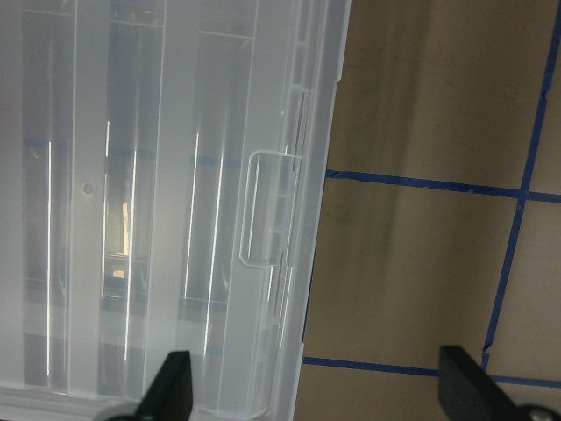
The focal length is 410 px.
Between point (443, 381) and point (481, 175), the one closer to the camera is point (443, 381).
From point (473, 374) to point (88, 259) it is 15.8 inches.
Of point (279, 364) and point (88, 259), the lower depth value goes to point (279, 364).
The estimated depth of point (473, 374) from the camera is 4.8 inches.
